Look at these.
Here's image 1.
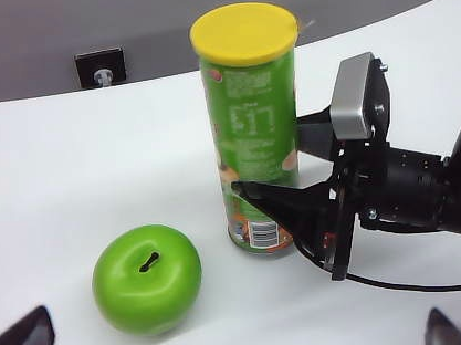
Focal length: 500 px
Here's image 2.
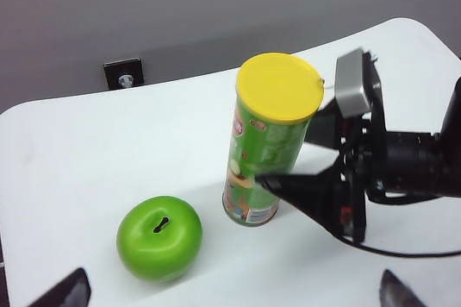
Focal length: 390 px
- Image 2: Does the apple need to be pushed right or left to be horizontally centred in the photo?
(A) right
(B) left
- (A) right
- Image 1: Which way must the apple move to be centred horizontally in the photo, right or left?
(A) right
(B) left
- (A) right
